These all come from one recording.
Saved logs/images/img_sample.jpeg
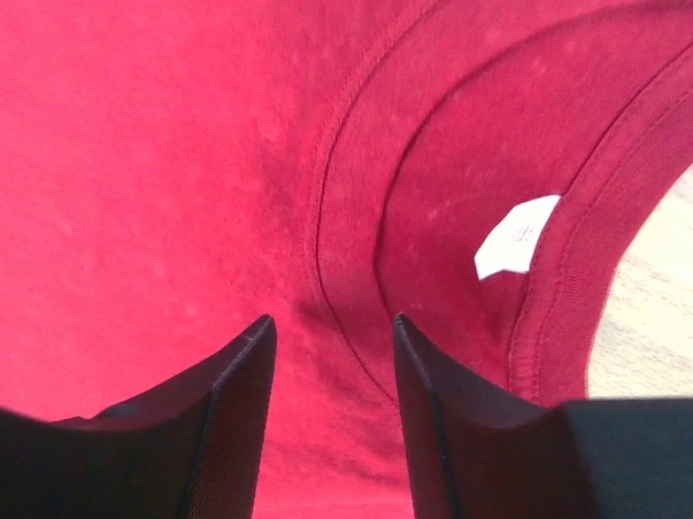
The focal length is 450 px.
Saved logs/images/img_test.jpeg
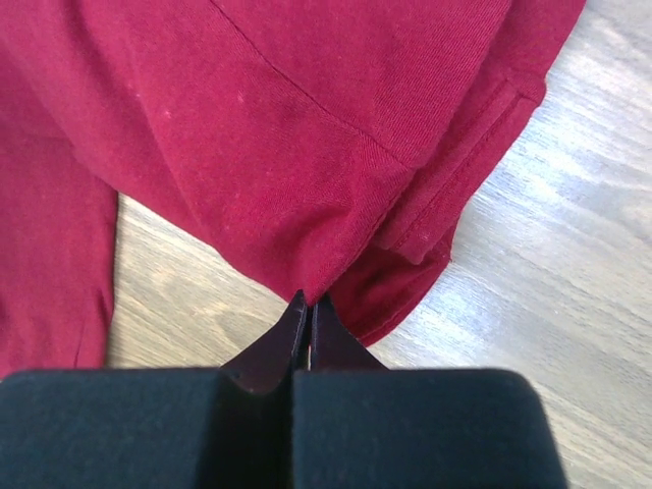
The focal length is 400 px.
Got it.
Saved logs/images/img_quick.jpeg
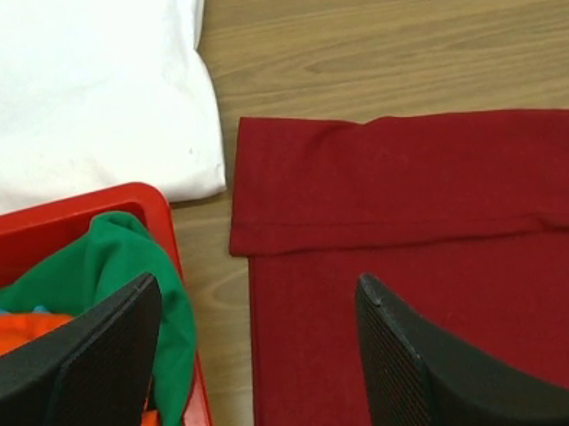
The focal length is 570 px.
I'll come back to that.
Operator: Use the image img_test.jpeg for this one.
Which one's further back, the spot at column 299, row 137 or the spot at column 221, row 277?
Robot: spot at column 221, row 277
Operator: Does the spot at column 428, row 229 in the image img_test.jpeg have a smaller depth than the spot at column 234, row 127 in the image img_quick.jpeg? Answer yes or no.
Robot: Yes
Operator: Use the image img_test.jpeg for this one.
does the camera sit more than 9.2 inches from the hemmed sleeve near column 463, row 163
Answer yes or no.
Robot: No
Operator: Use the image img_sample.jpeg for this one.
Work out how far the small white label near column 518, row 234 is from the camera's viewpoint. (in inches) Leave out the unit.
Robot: 5.5
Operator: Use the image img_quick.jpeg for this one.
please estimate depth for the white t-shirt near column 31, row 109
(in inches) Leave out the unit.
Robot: 16.1
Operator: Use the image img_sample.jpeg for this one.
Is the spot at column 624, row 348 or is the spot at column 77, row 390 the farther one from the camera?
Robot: spot at column 77, row 390
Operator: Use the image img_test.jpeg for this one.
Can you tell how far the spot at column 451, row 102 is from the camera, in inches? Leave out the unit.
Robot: 4.7
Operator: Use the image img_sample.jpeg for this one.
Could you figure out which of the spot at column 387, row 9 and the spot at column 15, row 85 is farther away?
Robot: spot at column 15, row 85
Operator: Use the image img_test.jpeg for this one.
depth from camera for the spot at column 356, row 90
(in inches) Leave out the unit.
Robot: 5.0
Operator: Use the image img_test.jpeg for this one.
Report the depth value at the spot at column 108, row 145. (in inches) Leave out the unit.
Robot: 6.3
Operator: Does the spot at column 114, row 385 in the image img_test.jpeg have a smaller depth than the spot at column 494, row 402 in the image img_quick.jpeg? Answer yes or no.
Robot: Yes
